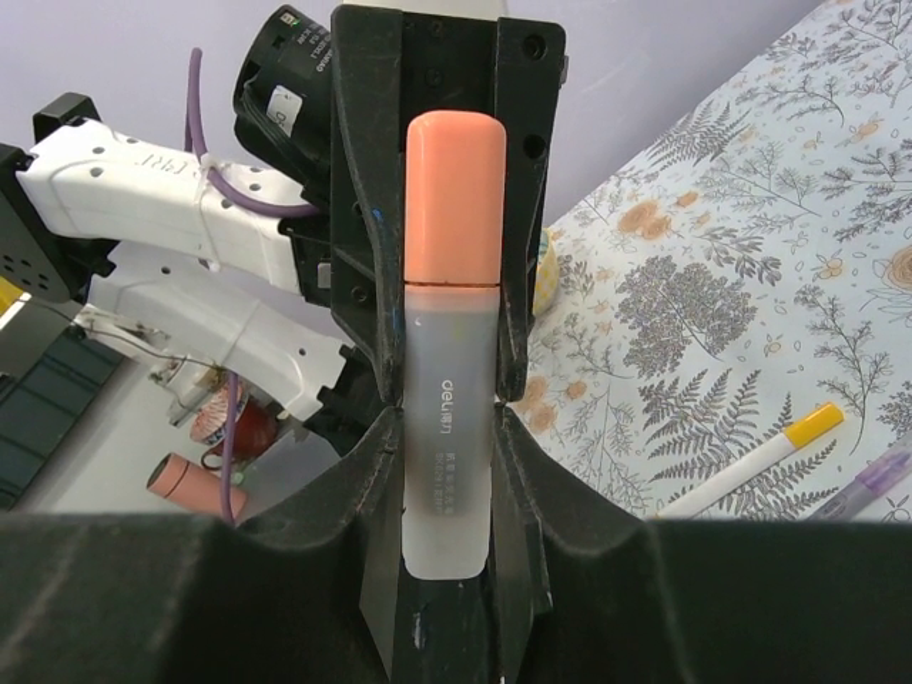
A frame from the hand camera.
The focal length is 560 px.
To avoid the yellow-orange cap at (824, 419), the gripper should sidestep left.
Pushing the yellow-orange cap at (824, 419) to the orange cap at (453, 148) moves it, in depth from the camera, closer
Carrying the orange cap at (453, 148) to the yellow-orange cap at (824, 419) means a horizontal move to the right in the frame.
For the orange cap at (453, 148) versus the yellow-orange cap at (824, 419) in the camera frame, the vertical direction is up.
